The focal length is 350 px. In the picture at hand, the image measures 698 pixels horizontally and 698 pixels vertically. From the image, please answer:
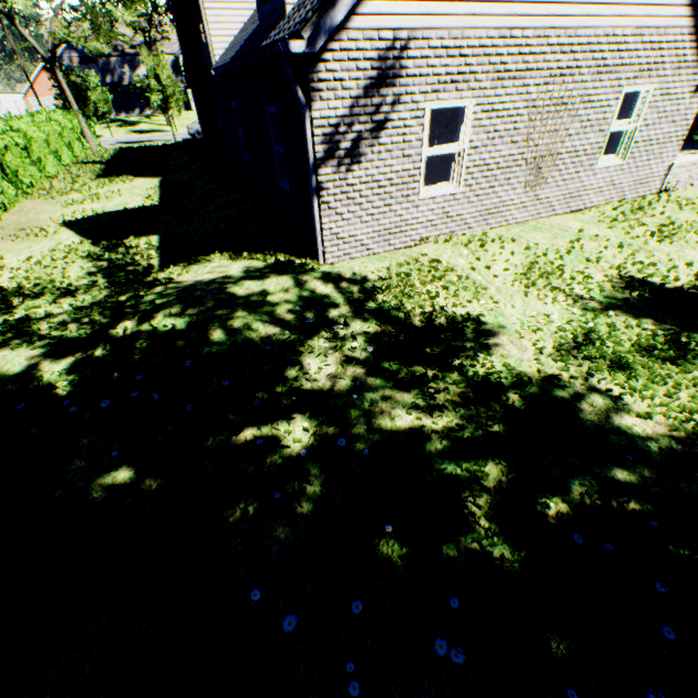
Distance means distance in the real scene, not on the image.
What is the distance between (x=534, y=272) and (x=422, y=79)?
3.77 meters

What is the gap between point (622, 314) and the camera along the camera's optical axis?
5331mm

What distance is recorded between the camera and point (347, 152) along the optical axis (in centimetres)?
607

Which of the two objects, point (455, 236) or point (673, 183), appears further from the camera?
point (673, 183)

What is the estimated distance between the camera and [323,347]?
487 cm

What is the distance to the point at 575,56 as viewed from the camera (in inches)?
268

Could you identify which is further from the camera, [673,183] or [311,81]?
[673,183]

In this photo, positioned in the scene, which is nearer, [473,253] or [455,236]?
[473,253]

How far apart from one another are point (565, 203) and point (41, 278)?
39.7 feet

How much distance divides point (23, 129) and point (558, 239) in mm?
22213

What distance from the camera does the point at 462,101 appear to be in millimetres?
6372

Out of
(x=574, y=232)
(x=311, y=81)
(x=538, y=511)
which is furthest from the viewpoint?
(x=574, y=232)

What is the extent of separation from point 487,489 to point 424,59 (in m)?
6.55

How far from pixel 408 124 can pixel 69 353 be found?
6.50m

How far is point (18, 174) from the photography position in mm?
13677

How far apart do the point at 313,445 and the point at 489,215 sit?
6961mm

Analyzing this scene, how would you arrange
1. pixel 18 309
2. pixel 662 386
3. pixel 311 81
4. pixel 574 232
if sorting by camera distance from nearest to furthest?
pixel 662 386
pixel 311 81
pixel 18 309
pixel 574 232

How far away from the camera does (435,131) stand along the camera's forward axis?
6.86 metres

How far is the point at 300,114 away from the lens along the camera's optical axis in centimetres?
604

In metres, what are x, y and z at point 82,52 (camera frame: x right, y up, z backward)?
(-35.63, 39.76, -47.32)

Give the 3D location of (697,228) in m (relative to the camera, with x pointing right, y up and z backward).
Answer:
(7.90, 2.73, -7.95)

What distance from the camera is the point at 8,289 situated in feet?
23.2

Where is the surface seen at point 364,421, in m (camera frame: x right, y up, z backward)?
(0.17, -0.81, -3.90)
